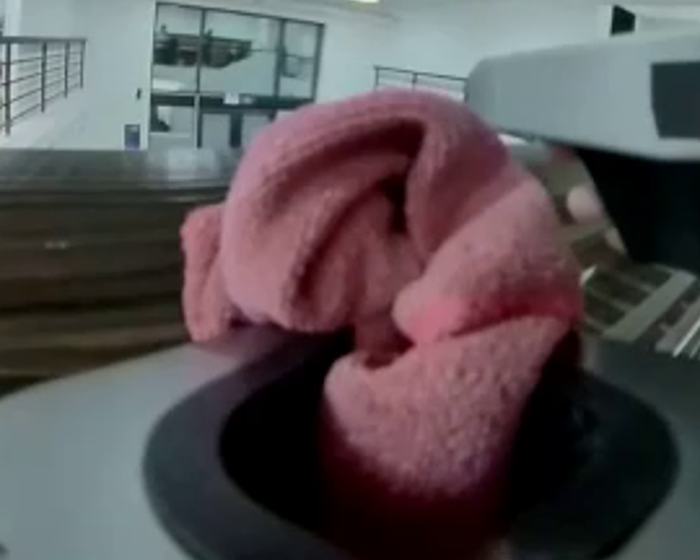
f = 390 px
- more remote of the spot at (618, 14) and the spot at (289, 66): the spot at (289, 66)
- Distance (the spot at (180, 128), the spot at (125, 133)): 3.4 ft
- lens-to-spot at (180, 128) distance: 22.5 ft
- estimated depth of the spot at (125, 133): 20.5 ft
